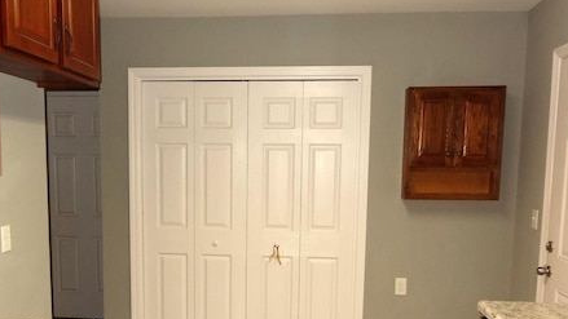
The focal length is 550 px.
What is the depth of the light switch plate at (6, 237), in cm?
241.4
